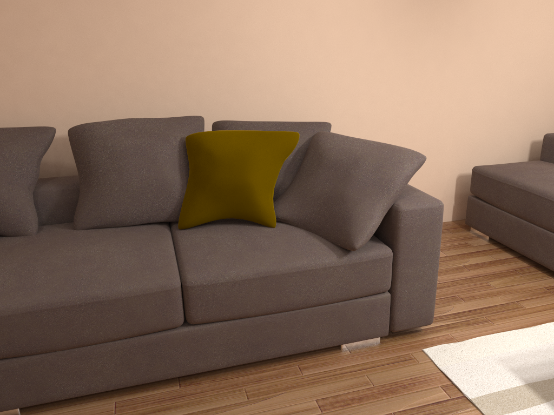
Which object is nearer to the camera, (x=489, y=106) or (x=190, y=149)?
(x=190, y=149)

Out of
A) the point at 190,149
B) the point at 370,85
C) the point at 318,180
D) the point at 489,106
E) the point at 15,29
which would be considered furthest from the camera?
the point at 489,106

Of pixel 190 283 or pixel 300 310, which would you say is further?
pixel 300 310

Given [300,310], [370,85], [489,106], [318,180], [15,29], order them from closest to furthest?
[300,310]
[318,180]
[15,29]
[370,85]
[489,106]

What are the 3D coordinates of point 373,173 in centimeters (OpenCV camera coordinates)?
(47, -17, 236)

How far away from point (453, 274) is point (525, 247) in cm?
57

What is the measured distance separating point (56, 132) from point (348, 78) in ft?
6.70

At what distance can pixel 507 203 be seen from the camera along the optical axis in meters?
3.44

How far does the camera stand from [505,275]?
319 cm

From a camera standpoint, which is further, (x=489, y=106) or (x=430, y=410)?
(x=489, y=106)

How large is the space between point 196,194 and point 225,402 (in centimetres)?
107

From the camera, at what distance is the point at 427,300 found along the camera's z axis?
2483mm

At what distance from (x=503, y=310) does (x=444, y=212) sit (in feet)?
4.76

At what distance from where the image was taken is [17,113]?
300cm

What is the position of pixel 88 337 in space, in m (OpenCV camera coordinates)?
(-0.79, 0.55, 2.03)

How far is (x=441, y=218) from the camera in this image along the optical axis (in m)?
2.35

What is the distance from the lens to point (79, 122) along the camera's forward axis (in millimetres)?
3113

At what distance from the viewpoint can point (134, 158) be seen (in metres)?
2.63

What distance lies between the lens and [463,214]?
4179 mm

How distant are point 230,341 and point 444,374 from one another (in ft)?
3.35

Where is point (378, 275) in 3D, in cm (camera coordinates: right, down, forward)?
(50, 33, 234)

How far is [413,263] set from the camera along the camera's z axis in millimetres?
2384

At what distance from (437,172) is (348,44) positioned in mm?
1315
